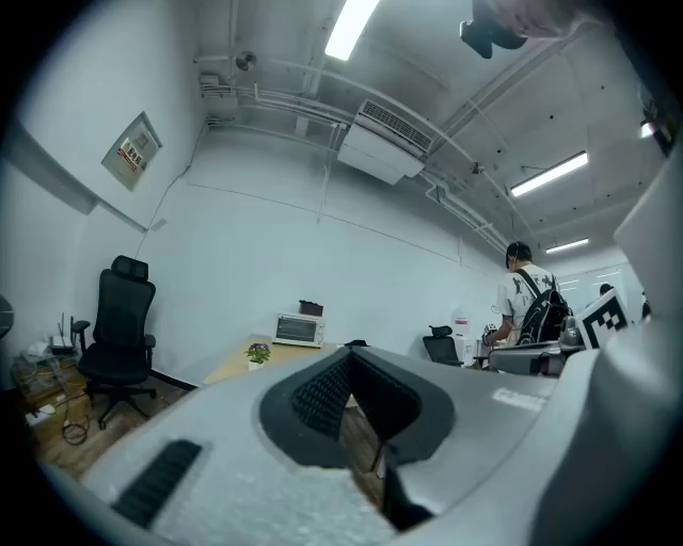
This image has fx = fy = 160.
Query: Order the spot at pixel [218, 150] and the spot at pixel [459, 255] by distance to the camera: which is closest? Format: JSON
Result: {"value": "spot at pixel [218, 150]"}
Query: Order the spot at pixel [302, 299] and the spot at pixel [377, 202] by distance to the camera: which is closest? Format: JSON
Result: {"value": "spot at pixel [302, 299]"}
Query: depth of the spot at pixel [472, 223]
Give it in m. Format: JSON
Result: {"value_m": 2.25}
Query: How far from the camera would you say the spot at pixel [370, 180] is? Give it in m. Format: JSON
Result: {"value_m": 2.07}
